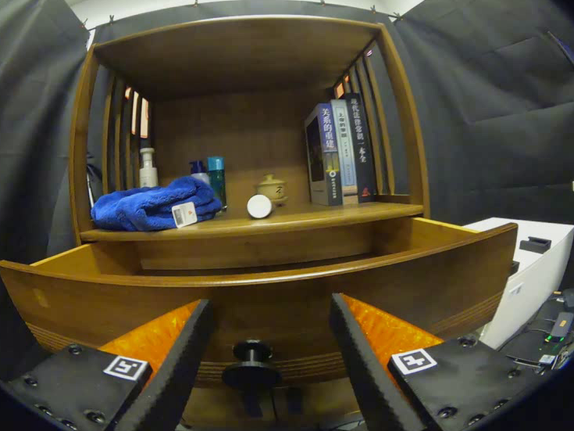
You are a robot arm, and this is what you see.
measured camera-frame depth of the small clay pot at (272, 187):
61 cm
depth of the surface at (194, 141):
63 cm
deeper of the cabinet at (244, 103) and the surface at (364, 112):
the cabinet at (244, 103)
